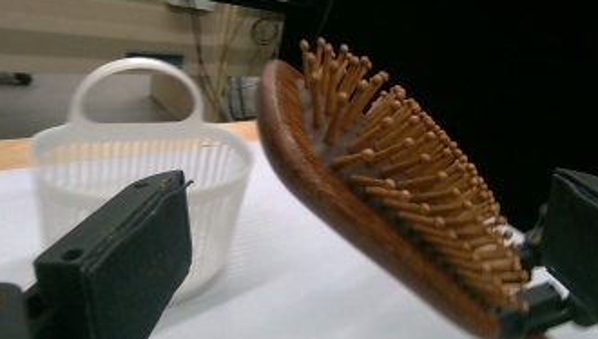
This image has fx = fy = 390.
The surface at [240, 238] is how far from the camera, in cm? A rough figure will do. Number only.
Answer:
36
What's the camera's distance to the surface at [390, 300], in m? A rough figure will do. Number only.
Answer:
0.33
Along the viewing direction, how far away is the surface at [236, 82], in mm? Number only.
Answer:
1796
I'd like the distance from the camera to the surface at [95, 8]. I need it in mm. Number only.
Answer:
1262
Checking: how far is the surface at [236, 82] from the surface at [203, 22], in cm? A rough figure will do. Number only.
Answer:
35
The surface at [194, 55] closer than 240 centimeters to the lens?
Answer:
yes
